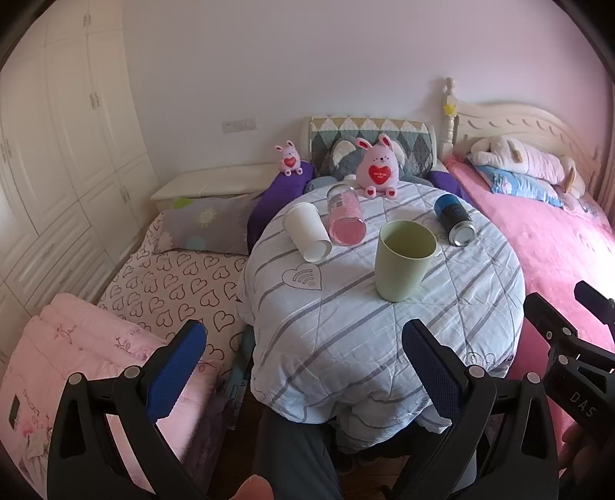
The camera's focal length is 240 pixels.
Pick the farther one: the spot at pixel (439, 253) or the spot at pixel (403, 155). spot at pixel (403, 155)
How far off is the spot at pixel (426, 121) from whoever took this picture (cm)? 110
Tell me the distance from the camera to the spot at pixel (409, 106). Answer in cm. 107
